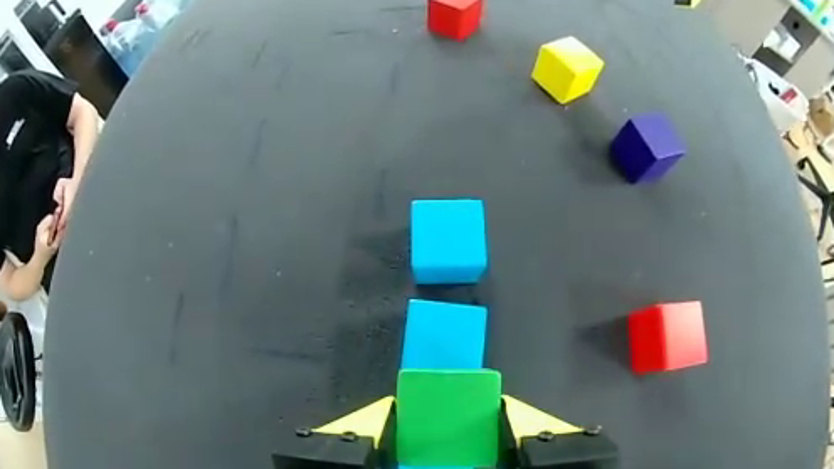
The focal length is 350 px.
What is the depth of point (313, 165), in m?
0.19
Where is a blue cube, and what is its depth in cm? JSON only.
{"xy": [448, 226], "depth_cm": 14.6}
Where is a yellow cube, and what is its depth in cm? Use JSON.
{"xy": [567, 71], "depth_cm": 18.1}
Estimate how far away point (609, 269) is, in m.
0.17
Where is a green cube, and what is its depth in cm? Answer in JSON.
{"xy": [448, 407], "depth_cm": 9.6}
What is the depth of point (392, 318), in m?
0.16
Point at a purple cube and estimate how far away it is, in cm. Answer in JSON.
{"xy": [644, 150], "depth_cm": 16.7}
